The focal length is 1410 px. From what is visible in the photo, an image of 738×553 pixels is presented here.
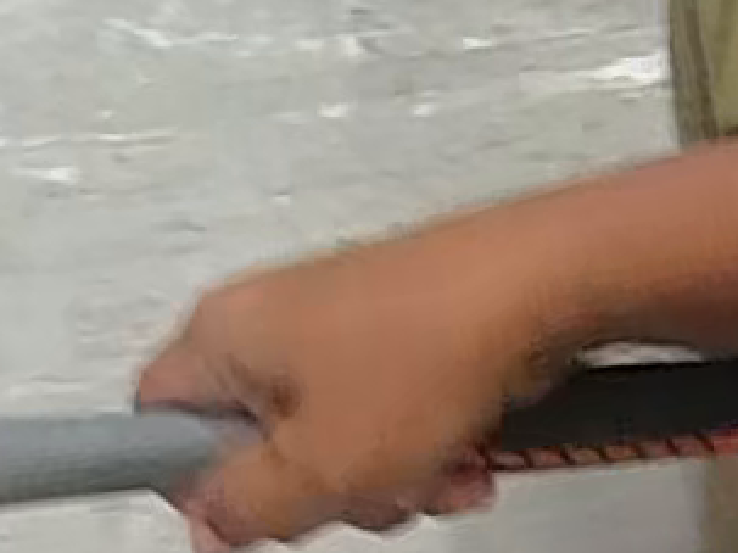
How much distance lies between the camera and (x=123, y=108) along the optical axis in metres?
0.911

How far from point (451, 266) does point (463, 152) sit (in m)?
0.546

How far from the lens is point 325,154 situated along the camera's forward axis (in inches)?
34.71

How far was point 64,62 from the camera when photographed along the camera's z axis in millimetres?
939

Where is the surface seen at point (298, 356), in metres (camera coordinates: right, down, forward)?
(-0.017, 0.020, 0.352)

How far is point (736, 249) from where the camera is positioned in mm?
350

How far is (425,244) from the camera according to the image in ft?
1.173

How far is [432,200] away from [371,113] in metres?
0.087

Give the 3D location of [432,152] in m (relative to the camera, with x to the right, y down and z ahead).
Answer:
(0.040, -0.079, 0.890)

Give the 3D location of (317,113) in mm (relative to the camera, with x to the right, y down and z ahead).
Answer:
(-33, -106, 906)

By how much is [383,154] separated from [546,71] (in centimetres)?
13.8

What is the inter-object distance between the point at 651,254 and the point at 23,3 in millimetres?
722

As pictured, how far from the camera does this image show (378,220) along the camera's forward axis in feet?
2.798

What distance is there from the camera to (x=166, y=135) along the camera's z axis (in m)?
0.894

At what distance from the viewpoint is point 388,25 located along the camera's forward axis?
962 mm

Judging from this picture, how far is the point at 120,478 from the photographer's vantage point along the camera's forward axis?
0.381 meters

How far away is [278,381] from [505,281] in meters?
0.062

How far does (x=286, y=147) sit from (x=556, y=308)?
0.548 meters
